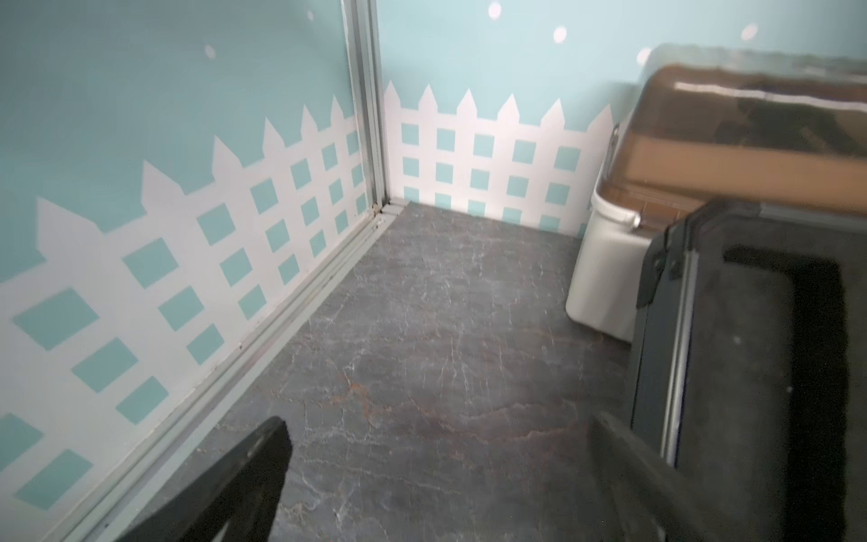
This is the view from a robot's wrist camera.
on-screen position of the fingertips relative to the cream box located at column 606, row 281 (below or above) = below
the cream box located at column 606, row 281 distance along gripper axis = 16.6 centimeters
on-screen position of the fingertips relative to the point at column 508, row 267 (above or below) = below
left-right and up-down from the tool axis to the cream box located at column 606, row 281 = 14.7 centimeters to the right and 4.4 centimeters down
